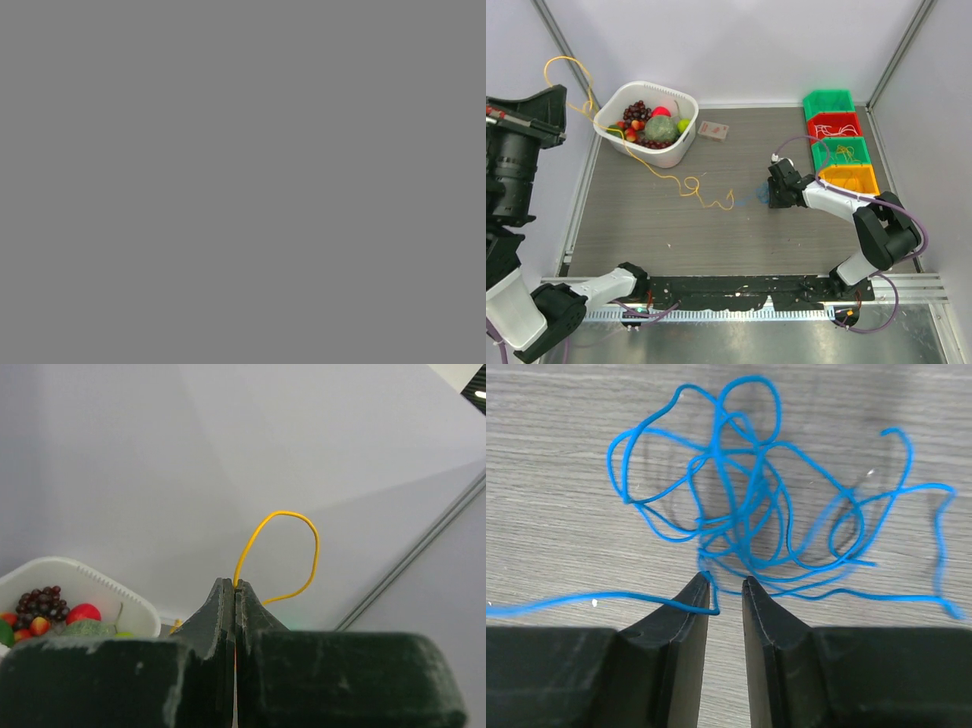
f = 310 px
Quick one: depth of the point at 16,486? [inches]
26.1 inches
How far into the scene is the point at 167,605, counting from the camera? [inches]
37.7 inches
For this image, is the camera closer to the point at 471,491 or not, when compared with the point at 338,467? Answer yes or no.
No
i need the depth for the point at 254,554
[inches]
36.0 inches
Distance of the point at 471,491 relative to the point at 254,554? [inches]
26.8 inches
